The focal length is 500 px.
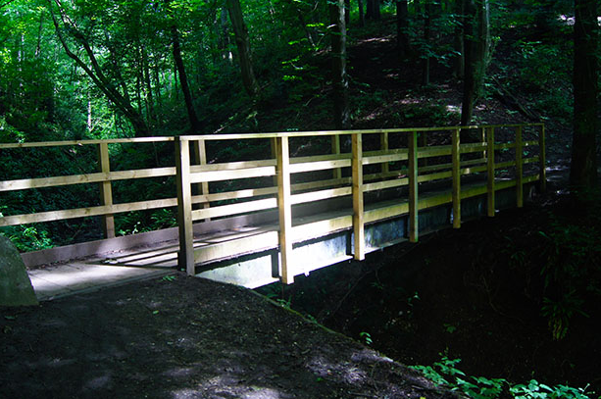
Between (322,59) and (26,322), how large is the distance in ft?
60.5

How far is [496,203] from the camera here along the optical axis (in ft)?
31.7

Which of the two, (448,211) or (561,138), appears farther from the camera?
(561,138)

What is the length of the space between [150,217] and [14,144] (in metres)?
7.77

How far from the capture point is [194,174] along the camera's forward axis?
5.14m

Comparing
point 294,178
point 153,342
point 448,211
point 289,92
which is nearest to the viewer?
point 153,342

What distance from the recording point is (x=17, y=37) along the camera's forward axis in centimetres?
2364

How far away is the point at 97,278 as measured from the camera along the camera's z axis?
4.98 metres

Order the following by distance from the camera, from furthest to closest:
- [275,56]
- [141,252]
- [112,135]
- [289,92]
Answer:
[112,135] → [275,56] → [289,92] → [141,252]

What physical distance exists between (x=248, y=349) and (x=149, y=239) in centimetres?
328

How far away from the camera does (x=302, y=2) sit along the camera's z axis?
11.0 metres

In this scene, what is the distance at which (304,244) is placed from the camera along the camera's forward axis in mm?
6378

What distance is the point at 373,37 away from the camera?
22.6 metres

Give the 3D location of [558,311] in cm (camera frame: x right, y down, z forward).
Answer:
(378, 164, 734)

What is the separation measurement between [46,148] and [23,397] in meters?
17.1

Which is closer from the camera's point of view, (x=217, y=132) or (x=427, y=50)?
(x=427, y=50)

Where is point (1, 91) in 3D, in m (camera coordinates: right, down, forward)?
(-11.83, -4.27, 19.66)

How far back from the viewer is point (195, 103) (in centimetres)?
2474

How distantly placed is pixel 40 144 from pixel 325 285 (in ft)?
21.3

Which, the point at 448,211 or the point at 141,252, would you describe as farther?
the point at 448,211

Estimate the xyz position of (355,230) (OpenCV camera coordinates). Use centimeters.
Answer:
(74, 42, 668)

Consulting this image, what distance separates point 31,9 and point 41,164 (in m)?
14.4

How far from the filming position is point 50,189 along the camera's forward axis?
1551 cm
